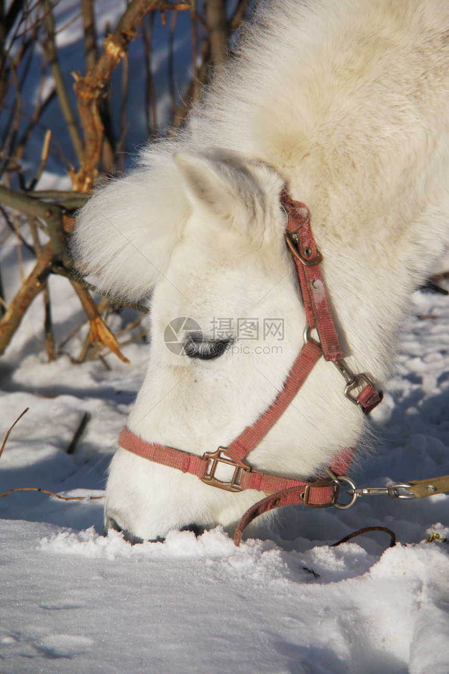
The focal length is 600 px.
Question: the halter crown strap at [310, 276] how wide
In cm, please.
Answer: 2.5 cm

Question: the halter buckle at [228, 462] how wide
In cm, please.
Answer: 3.8 cm

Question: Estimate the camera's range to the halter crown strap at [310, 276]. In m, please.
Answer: 0.671 m

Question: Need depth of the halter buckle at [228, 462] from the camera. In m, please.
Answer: 0.707 m

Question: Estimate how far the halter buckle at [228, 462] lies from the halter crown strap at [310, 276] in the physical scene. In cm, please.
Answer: 23.7 cm

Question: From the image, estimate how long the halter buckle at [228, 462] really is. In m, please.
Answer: 0.061 m

